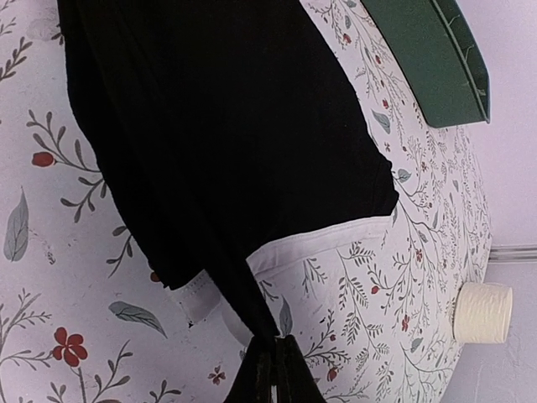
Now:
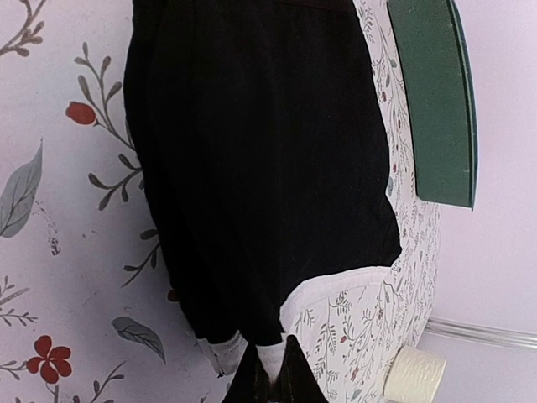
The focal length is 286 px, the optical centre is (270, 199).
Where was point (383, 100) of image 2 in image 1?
[348, 43]
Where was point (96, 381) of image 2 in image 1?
[109, 360]
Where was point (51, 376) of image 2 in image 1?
[73, 360]
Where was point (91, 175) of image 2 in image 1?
[62, 199]
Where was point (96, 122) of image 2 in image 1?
[55, 161]
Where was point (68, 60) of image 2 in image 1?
[22, 127]
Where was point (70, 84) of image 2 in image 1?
[29, 142]
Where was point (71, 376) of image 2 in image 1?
[88, 358]
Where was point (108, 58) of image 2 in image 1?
[49, 113]
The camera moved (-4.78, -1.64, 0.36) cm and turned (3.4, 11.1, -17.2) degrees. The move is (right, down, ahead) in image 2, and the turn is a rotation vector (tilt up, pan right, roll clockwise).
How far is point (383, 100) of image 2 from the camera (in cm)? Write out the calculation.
Match in image 1: (348, 43)
Lens distortion: too large to triangulate
Depth by eye ≈ 26.2 cm
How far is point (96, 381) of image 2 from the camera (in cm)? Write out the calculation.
Match in image 1: (109, 360)
Lens distortion: too large to triangulate
Depth by eye ≈ 8.0 cm
